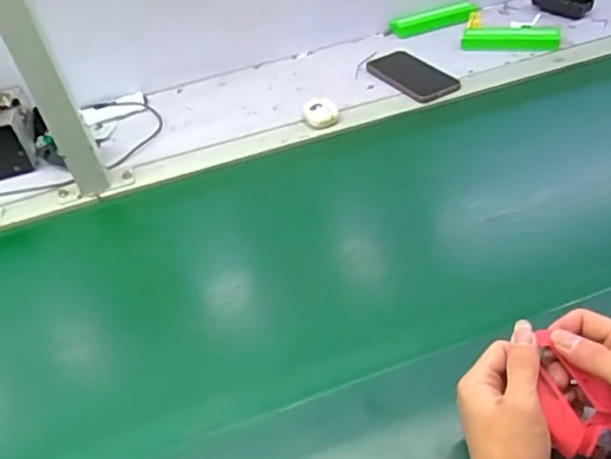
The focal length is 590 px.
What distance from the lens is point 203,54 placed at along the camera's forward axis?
1464 millimetres

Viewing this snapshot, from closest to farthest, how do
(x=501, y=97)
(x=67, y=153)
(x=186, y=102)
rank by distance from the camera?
(x=67, y=153), (x=501, y=97), (x=186, y=102)

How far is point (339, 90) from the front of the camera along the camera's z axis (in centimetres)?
91.1

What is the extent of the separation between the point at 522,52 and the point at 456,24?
0.165 meters

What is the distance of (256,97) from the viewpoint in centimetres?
92.1

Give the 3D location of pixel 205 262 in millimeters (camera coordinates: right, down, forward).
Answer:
(-136, 44, 812)

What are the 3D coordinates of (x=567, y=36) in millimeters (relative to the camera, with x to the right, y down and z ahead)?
(422, -311, 921)

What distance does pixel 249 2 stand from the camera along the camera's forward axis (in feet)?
4.282

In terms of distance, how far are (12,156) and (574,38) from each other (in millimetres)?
855

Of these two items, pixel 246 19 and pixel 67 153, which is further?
pixel 246 19

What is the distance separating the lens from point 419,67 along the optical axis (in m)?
0.891

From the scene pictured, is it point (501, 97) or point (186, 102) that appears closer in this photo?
point (501, 97)

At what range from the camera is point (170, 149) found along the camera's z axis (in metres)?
0.840

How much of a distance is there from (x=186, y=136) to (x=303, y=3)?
0.605 m

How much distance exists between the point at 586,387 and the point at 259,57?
1275 mm

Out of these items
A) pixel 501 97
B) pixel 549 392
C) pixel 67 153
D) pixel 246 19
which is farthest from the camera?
pixel 246 19

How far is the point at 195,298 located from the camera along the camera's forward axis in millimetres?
831

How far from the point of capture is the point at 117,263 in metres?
0.794

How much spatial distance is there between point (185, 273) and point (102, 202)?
14.4 centimetres

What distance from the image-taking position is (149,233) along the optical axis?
785 mm

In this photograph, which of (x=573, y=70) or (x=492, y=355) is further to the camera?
(x=573, y=70)

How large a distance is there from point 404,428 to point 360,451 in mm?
41

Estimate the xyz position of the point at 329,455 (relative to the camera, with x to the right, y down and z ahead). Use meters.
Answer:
(0.019, 0.178, 0.460)
